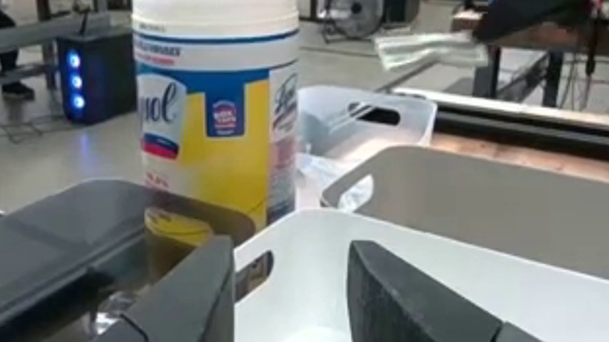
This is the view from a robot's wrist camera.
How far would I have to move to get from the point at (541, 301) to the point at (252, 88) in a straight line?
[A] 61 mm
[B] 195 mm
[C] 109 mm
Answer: [B] 195 mm
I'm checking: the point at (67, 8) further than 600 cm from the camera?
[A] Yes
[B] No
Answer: [B] No
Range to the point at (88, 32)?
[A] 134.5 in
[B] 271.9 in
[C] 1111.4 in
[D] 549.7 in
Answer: [A] 134.5 in
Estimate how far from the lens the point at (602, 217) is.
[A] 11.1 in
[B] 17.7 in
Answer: [B] 17.7 in
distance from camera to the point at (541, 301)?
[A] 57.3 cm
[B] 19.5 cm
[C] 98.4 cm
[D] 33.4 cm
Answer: [D] 33.4 cm
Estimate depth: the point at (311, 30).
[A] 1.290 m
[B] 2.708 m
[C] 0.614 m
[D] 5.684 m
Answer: [D] 5.684 m
